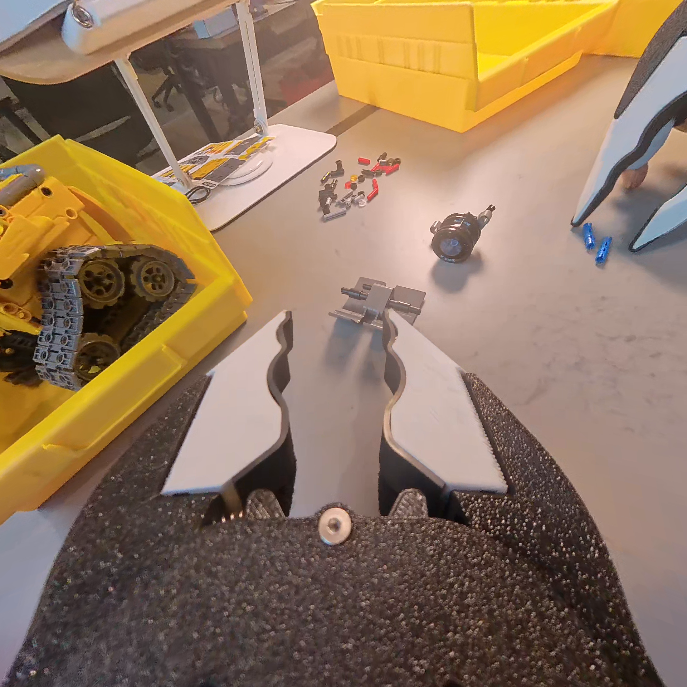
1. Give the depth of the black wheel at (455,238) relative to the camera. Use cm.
20.8cm
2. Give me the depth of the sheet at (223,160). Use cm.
40.0cm
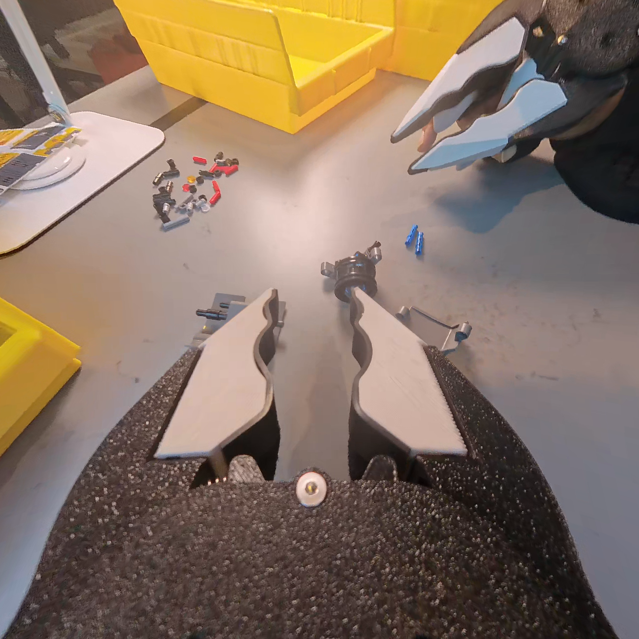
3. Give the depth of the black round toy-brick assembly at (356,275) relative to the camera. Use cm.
18.2cm
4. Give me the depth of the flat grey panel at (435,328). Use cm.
19.1cm
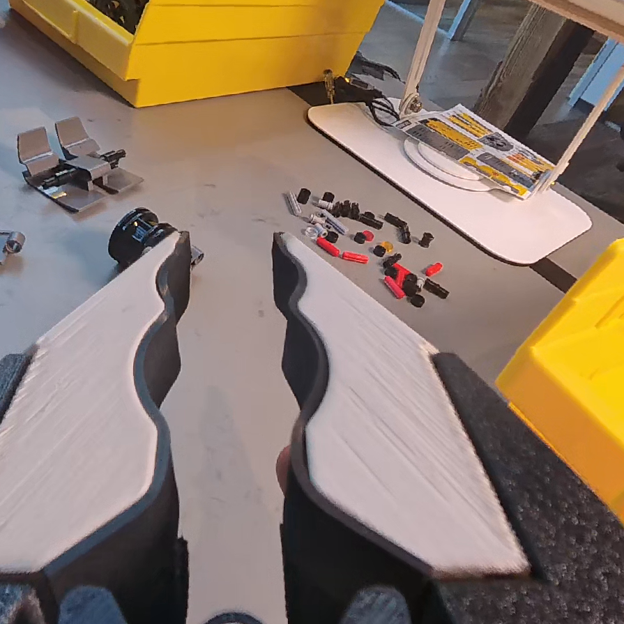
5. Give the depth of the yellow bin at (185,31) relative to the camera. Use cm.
37.4cm
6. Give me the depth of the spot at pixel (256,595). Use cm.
18.8cm
